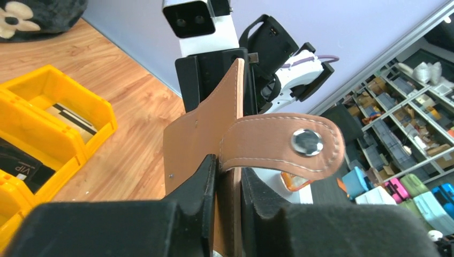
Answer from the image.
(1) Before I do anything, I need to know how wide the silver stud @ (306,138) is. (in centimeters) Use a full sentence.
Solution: The silver stud @ (306,138) is approximately 1.1 cm in width.
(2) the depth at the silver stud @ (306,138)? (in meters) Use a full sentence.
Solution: In this image, the depth of the silver stud @ (306,138) is roughly 0.087 m.
